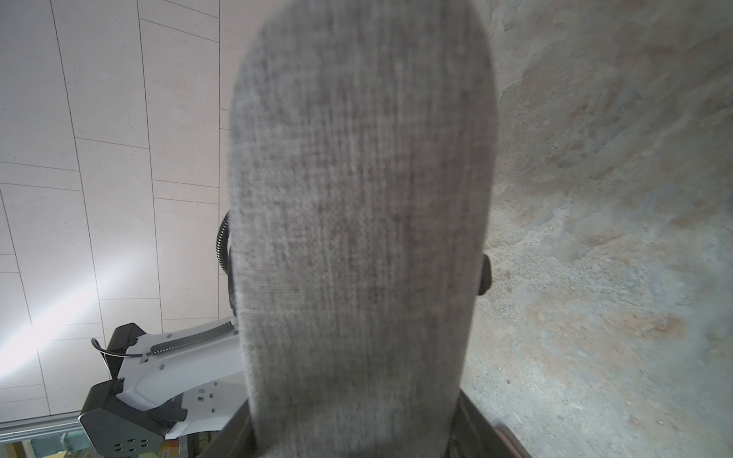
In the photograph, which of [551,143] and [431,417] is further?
[551,143]

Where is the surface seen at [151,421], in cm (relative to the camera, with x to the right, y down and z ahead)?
(-24.1, 19.8, 30.0)

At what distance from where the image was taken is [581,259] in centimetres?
20.0

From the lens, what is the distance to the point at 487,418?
0.271 metres

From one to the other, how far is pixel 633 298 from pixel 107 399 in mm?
466

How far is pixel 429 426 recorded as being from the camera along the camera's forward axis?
0.225 feet

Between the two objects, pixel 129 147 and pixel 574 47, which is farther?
pixel 129 147

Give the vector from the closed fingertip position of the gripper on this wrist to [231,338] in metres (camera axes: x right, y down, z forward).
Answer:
(-0.148, 0.057, 0.207)

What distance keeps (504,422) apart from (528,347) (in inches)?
3.12

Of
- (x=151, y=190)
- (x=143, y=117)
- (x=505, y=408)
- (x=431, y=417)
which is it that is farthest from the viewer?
(x=151, y=190)

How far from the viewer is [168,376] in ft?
0.931

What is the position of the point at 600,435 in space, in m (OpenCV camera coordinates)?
(0.177, 0.132, 0.185)

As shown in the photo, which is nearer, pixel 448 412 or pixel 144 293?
pixel 448 412

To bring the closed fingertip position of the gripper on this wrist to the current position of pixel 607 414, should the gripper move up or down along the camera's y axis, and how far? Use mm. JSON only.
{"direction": "down", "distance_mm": 65}

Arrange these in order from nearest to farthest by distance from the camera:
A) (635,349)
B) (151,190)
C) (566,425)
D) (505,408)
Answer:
(635,349)
(566,425)
(505,408)
(151,190)

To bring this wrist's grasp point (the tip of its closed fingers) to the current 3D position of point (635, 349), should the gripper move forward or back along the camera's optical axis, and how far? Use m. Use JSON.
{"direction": "forward", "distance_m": 0.075}

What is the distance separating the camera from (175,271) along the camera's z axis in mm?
654

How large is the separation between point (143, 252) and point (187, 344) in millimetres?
455

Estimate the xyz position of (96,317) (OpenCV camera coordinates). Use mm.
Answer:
(-640, 177, 630)

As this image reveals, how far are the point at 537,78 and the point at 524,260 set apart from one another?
0.160 meters

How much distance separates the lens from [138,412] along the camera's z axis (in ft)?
0.946

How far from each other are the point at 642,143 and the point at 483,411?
261 mm

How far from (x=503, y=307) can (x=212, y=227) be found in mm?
649

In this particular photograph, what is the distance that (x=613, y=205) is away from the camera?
184mm

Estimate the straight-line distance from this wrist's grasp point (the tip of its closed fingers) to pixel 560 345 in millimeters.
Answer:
206

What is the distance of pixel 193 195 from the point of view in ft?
2.002

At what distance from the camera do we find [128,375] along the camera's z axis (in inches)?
10.81
